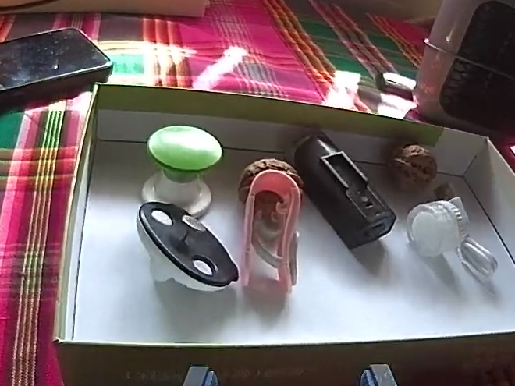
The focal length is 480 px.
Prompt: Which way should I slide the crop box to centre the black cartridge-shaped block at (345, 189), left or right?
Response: right

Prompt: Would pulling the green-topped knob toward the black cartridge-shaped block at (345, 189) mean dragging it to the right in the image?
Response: yes

